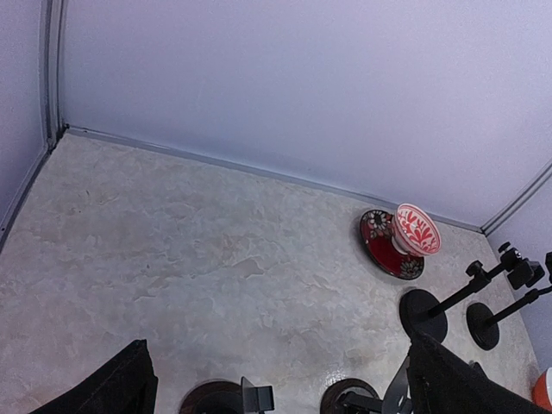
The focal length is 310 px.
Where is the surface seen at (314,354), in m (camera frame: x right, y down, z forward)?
(0.048, 0.190, 0.359)

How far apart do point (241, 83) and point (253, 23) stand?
99mm

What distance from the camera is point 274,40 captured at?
0.399 metres

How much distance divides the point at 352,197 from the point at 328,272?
8.89 inches

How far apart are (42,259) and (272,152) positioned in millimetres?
420

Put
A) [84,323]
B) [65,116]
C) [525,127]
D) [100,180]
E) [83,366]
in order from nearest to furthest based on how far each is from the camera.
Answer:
1. [83,366]
2. [84,323]
3. [100,180]
4. [65,116]
5. [525,127]

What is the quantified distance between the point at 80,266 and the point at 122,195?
0.127 meters

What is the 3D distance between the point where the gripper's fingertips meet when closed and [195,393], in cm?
24.4

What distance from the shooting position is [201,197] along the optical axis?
45.7 cm

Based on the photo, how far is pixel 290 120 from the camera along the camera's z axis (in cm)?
51.0

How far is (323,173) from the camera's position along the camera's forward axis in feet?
1.998

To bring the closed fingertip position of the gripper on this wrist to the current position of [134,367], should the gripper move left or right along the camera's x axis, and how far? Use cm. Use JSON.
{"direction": "left", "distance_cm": 4.6}

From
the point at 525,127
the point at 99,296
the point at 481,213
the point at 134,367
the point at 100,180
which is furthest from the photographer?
the point at 481,213

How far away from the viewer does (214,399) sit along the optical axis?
27.0 cm

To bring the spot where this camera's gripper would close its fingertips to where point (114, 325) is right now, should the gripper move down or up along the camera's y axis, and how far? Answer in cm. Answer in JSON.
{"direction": "down", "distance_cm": 7.9}

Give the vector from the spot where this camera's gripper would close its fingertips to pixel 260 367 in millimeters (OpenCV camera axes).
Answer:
(-20, 136, 228)

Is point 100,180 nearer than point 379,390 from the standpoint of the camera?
No

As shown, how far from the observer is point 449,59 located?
0.429 m

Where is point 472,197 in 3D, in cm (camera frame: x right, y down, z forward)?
(53.8, -2.9, 72.1)

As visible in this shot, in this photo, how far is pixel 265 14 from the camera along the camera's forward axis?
0.368 m

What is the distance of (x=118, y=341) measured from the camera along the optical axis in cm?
27.6

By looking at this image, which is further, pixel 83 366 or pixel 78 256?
pixel 78 256

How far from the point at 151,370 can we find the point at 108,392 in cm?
3.1

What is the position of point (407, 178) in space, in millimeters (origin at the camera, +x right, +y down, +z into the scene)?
(295, -64, 644)

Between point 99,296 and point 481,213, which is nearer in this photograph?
point 99,296

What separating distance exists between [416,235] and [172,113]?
0.513m

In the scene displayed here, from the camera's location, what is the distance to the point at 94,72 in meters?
0.389
